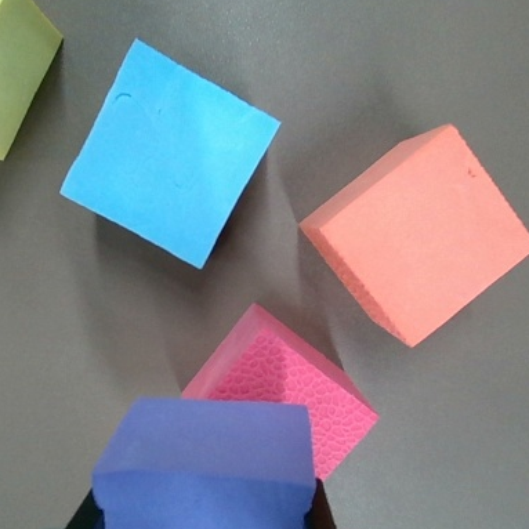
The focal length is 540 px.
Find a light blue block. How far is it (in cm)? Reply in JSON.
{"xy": [171, 154], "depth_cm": 19.3}
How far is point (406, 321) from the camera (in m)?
0.207
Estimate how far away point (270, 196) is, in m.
0.255
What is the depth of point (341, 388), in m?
0.210
